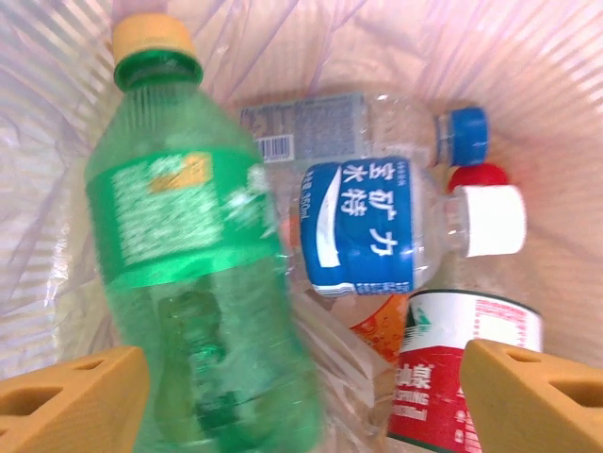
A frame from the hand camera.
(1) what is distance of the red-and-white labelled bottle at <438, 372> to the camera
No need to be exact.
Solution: The red-and-white labelled bottle at <438, 372> sits about 16 cm away.
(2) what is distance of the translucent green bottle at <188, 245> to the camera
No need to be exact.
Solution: The translucent green bottle at <188, 245> sits about 12 cm away.
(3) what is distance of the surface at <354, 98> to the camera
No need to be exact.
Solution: The surface at <354, 98> sits about 19 cm away.
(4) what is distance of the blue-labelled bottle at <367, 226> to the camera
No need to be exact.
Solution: The blue-labelled bottle at <367, 226> sits about 15 cm away.
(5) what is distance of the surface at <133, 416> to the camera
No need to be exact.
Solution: The surface at <133, 416> sits about 9 cm away.
